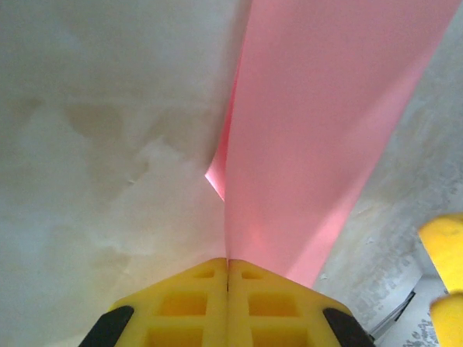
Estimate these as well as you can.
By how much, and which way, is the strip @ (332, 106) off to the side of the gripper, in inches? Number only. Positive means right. +1.3
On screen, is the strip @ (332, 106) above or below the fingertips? above
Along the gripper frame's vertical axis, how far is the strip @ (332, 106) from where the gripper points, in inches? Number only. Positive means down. -1.8
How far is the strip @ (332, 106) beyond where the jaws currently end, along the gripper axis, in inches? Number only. 1.2
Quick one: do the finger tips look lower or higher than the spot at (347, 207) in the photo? lower
